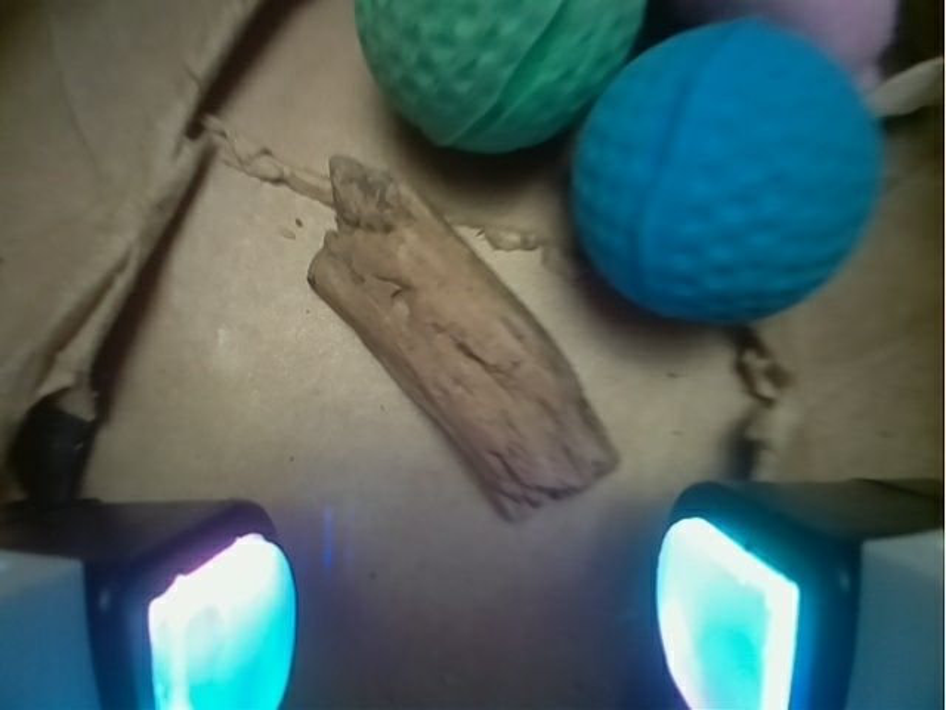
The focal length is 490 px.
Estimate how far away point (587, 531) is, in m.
0.082
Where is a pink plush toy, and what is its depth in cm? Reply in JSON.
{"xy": [852, 30], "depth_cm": 5.9}
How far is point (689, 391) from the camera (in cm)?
8.4
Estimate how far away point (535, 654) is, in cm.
8.0
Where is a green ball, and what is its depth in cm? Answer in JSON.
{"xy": [488, 74], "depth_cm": 6.0}
